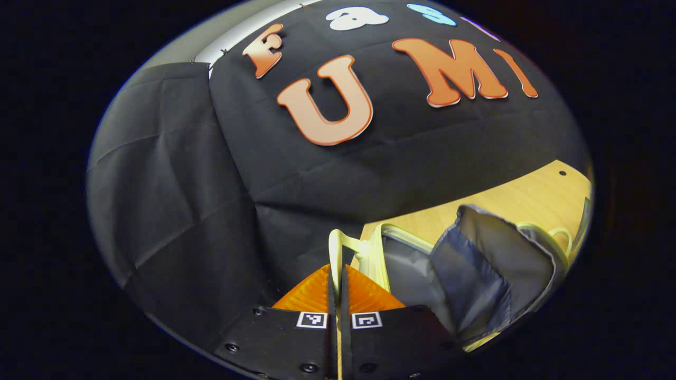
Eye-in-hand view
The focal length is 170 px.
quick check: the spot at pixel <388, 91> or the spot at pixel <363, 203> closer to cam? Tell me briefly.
the spot at pixel <388, 91>
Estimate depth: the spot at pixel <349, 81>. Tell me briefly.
Maybe 367 mm.
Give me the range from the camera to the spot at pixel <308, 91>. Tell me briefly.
About 412 mm.
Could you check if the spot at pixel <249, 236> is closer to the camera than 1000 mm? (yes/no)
yes
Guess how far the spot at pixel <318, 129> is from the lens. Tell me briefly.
Maybe 461 mm.
